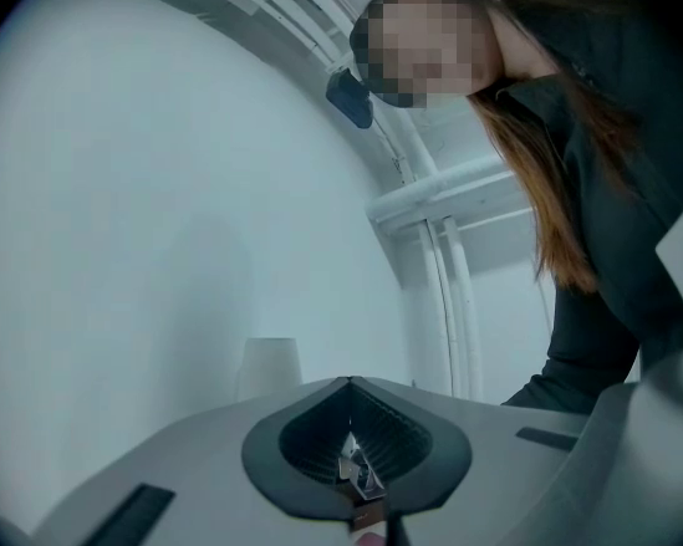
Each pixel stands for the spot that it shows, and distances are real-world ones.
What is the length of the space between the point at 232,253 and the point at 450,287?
125.5 cm

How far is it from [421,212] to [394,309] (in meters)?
0.73

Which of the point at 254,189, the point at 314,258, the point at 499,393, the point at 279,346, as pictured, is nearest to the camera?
the point at 279,346

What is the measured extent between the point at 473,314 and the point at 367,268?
71.1 centimetres

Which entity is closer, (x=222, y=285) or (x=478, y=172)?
(x=222, y=285)

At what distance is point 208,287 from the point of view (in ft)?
1.35

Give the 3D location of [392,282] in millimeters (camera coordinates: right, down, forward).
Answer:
(381, 72, 1374)

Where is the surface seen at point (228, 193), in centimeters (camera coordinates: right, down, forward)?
(-34.3, -24.7, 51.2)

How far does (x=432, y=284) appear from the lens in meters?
1.18

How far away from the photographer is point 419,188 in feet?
3.61

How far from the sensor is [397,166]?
1.59 metres

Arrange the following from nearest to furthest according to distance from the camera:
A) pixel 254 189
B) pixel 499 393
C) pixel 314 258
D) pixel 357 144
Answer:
pixel 254 189 < pixel 314 258 < pixel 499 393 < pixel 357 144

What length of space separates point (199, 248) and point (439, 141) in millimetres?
2060

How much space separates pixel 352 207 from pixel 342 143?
2.010 feet

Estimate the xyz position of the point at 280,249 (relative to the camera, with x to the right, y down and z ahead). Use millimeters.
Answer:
(-209, -83, 633)

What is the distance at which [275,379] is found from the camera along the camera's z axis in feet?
1.06

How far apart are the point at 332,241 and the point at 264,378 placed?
2.237 ft

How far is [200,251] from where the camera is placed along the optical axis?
41.5cm

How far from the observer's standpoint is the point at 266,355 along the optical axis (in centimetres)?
34.3

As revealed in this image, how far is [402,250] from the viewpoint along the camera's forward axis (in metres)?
1.60

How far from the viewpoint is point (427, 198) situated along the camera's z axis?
4.016 feet

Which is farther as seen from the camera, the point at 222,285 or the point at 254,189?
the point at 254,189

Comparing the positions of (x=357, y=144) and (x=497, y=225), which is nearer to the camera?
(x=497, y=225)
